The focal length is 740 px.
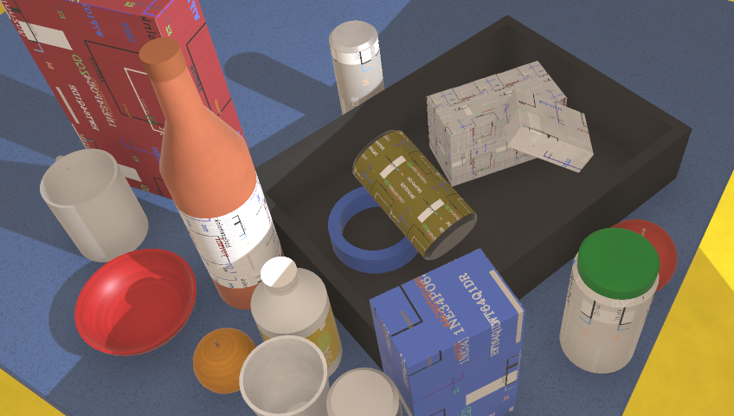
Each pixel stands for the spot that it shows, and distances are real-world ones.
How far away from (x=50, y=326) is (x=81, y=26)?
12.14 inches

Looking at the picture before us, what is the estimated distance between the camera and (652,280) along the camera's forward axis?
1.851 ft

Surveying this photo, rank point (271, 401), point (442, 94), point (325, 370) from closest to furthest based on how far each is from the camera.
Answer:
1. point (325, 370)
2. point (271, 401)
3. point (442, 94)

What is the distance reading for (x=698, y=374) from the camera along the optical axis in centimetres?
147.4

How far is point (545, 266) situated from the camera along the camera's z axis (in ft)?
2.343

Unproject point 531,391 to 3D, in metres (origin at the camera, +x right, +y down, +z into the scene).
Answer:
(0.147, 0.164, 0.664)

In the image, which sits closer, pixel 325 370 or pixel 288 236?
pixel 325 370

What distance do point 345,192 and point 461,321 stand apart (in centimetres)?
33.4

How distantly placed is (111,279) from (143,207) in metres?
0.113

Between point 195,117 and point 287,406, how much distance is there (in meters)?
0.272

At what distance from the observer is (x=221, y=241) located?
66.0cm

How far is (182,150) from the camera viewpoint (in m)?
0.590

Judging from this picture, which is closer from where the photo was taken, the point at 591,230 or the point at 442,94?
the point at 591,230

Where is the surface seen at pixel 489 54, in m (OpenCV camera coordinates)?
(0.146, -0.183, 0.884)

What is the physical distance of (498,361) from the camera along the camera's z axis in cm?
56.6

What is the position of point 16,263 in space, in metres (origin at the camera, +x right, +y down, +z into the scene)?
(-0.389, 0.061, 0.822)

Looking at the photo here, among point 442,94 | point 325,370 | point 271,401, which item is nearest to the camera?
point 325,370

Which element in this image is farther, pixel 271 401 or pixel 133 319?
pixel 133 319

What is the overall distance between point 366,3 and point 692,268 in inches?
39.79

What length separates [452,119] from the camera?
77.1 cm

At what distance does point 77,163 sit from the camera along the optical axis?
31.27 inches

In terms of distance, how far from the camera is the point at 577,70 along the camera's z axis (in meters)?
0.813

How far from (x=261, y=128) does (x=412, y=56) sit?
0.220 m
